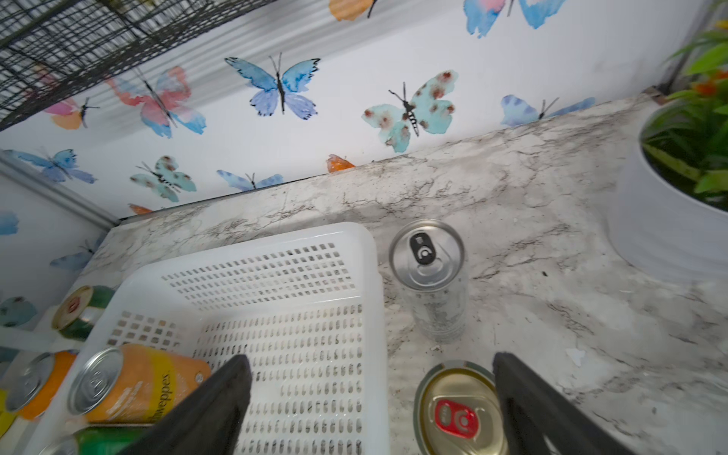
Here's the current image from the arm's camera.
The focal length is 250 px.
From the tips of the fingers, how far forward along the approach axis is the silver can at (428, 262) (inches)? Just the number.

3.3

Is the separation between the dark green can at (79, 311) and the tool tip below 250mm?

No.

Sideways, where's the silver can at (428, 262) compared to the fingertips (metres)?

0.042 to the right

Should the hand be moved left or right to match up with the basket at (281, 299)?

left

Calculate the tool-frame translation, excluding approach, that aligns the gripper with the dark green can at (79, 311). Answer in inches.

13.7 to the left; 5.4 down

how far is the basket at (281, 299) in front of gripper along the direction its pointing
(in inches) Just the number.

8.1

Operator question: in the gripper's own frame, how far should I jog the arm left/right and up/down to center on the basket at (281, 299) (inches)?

4.6 to the left; 5.9 down

